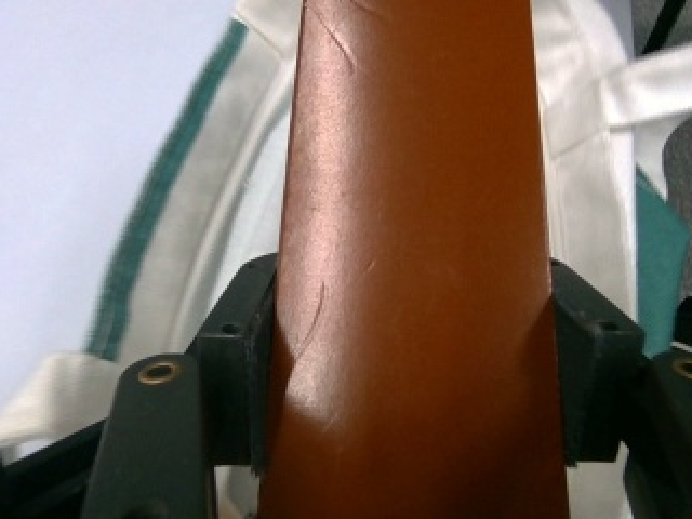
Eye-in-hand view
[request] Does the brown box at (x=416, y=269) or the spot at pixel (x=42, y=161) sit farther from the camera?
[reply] spot at pixel (x=42, y=161)
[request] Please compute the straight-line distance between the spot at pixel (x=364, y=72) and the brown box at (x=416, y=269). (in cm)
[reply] 4.2
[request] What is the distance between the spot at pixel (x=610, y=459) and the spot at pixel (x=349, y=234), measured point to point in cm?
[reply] 5.7
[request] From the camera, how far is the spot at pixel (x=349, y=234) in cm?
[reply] 8.5
